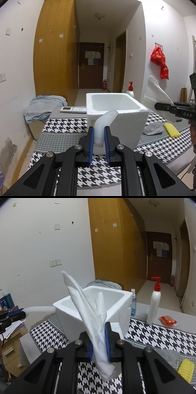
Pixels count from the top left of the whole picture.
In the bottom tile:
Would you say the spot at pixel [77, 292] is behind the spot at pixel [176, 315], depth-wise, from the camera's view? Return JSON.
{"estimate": false}

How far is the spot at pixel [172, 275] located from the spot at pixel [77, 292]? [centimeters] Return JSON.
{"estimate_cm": 394}

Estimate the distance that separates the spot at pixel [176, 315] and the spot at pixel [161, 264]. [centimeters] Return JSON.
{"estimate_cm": 346}

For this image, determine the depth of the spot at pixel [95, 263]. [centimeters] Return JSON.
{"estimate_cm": 165}

